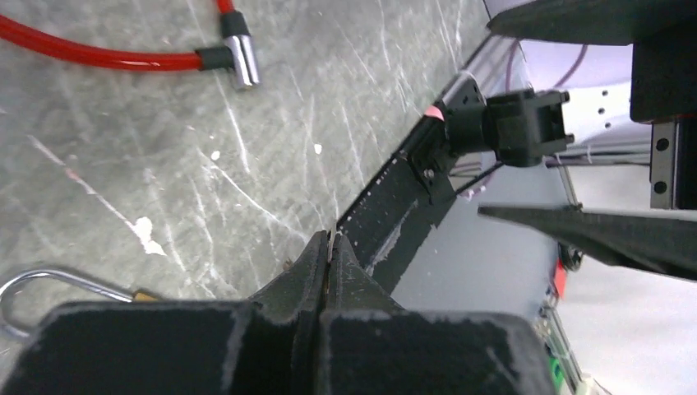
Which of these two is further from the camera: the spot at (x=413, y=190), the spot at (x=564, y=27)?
The spot at (x=413, y=190) sits farther back.
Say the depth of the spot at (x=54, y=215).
9 inches, roughly.
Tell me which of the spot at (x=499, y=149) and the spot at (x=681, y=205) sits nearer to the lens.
The spot at (x=681, y=205) is nearer the lens.
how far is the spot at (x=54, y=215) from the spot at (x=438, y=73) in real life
18 inches or so.
